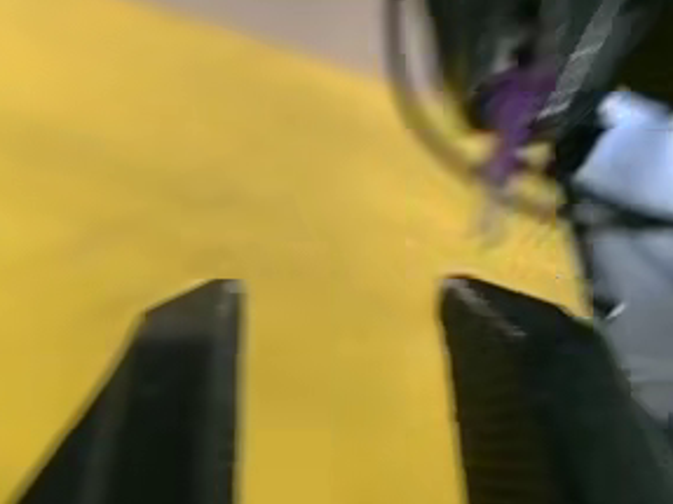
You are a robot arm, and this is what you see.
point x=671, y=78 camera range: 33.7 cm
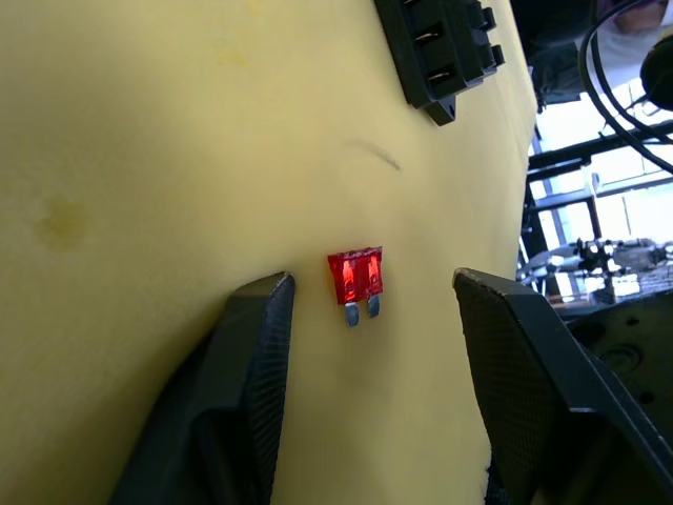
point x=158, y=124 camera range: 7.6 cm
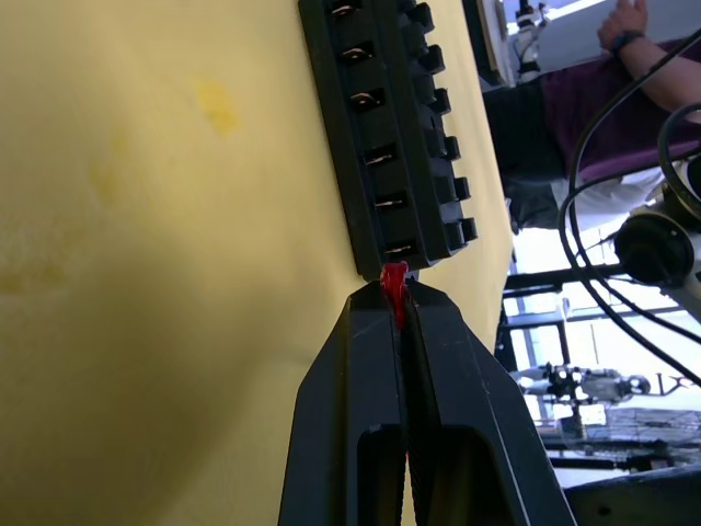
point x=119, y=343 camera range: 6.6 cm
